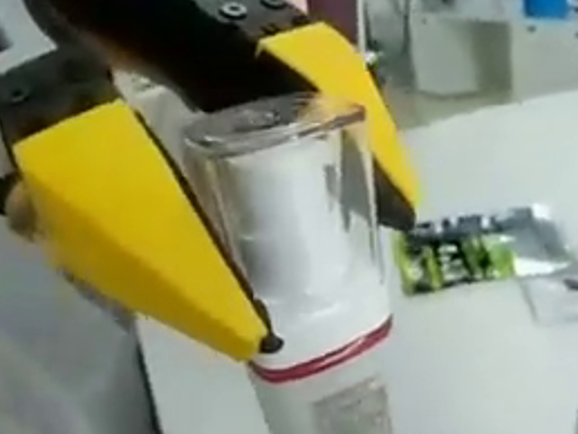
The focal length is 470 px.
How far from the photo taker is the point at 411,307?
0.35 m

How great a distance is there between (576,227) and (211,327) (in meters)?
0.43

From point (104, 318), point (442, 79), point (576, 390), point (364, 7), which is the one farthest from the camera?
point (442, 79)

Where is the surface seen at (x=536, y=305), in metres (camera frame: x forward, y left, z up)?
(0.311, -0.181, -0.062)

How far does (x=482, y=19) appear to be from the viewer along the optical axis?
9.645 feet

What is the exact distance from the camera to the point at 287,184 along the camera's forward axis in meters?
0.07

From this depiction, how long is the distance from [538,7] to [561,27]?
389 mm

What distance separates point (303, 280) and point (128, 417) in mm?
304

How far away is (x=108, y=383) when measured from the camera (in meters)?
0.34

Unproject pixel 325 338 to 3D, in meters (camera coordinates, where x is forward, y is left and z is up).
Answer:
(0.079, -0.006, -0.021)

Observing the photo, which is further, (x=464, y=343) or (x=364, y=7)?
(x=364, y=7)

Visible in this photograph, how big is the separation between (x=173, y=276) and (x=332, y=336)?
0.03 m

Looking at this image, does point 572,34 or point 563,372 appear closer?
point 563,372

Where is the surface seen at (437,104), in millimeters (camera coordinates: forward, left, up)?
(3563, -1144, 921)

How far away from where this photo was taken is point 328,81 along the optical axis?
0.299ft

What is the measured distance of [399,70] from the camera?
13.478 ft

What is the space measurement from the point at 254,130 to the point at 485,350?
27.4 centimetres

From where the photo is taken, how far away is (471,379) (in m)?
0.27

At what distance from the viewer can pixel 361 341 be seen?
82 mm

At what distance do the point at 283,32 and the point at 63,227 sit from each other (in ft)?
0.20

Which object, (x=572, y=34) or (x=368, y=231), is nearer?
(x=368, y=231)

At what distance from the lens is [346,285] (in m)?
0.08

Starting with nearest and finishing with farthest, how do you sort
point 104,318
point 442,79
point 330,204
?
1. point 330,204
2. point 104,318
3. point 442,79
